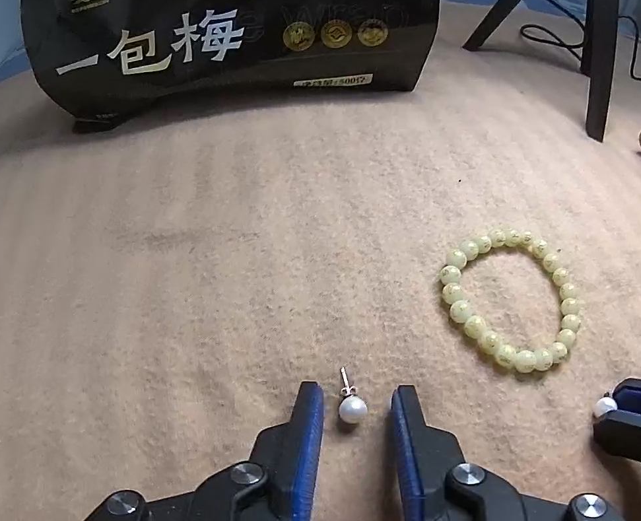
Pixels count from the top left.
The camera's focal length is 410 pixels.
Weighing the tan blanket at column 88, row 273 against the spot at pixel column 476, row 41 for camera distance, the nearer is the tan blanket at column 88, row 273.
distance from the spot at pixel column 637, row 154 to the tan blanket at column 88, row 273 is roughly 0.331 m
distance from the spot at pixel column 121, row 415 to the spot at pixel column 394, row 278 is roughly 0.109 m
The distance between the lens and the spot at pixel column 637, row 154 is 0.213 m.
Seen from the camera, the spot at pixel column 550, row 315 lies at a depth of 0.138 m.
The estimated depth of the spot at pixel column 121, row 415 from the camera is 0.117 m.
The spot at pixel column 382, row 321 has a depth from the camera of 0.138 m.
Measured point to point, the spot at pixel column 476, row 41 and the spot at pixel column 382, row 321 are 0.277 m apart.
